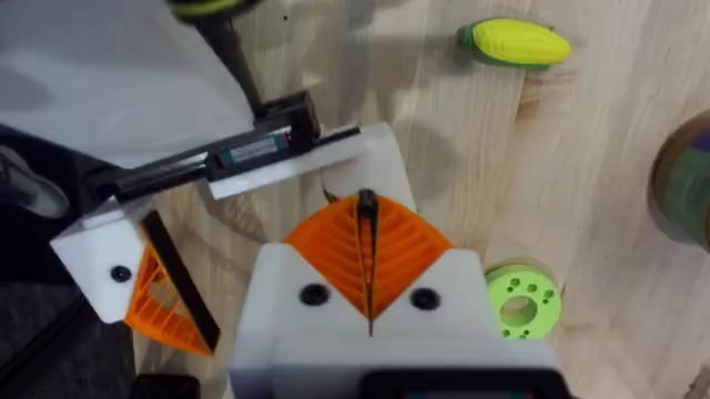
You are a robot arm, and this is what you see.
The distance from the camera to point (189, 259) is 40.3 cm.
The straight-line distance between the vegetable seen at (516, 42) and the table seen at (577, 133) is 11.4 cm.
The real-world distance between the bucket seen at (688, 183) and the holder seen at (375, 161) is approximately 30.1 cm.
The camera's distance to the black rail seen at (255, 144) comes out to 17.0 cm.
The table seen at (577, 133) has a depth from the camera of 37.0 cm.
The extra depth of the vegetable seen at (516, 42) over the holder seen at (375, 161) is 12.4 cm.
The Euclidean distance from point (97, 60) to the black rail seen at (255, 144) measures 7.3 cm.
